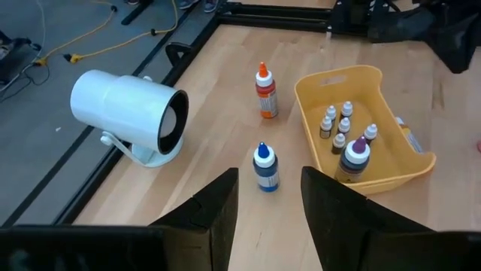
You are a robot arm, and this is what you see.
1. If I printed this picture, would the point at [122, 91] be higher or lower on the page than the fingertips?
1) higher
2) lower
1
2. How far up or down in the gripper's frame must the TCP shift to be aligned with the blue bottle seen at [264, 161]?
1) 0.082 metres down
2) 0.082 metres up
1
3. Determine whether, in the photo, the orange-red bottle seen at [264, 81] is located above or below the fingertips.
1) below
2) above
2
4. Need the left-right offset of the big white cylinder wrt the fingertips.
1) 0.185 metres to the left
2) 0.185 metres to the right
1
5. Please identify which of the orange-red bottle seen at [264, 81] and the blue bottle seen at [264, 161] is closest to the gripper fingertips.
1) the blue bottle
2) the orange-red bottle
1
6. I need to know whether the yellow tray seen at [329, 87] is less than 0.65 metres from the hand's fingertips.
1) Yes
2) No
1
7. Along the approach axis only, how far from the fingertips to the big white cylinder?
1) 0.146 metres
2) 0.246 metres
2
